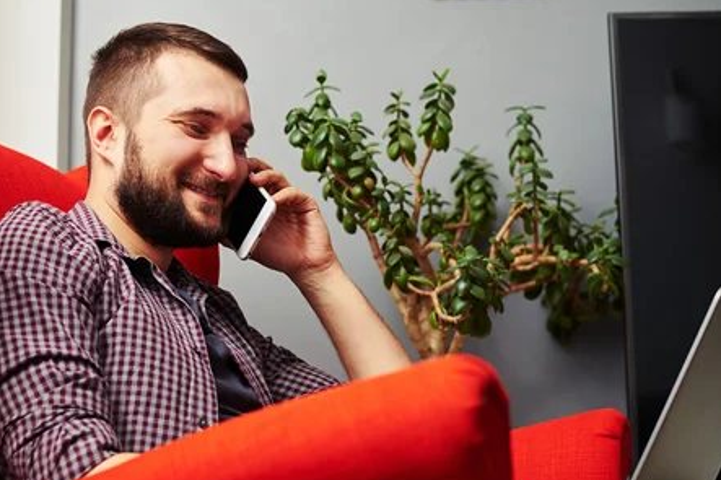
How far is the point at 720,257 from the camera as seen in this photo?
2.09 m

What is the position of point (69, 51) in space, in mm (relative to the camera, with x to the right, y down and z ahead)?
(-689, -447, 2450)

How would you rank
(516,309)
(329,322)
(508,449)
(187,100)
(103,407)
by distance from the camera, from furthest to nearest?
(516,309) → (329,322) → (187,100) → (103,407) → (508,449)

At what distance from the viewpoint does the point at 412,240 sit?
7.19ft

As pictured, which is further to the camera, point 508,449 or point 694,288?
point 694,288

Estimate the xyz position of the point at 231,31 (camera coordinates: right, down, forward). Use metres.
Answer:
(-0.31, -0.50, 2.48)

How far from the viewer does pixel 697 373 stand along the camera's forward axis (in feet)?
2.94

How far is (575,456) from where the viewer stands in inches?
56.1

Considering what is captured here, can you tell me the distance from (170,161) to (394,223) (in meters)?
0.84

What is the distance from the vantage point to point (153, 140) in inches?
53.5

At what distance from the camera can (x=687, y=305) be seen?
206 centimetres

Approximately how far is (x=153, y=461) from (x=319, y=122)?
1.38m

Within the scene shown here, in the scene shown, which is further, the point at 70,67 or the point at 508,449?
the point at 70,67

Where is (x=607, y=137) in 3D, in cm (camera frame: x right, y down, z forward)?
(58, -24, 249)

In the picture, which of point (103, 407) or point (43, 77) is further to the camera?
point (43, 77)

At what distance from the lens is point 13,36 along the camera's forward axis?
238 cm

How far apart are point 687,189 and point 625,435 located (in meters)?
0.79

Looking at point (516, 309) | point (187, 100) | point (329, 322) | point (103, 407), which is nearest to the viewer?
point (103, 407)

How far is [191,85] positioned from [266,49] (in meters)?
1.14

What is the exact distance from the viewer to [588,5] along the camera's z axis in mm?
2514

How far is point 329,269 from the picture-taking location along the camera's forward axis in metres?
1.68

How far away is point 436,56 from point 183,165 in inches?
49.1

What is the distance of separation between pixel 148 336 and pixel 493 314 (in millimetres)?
1380
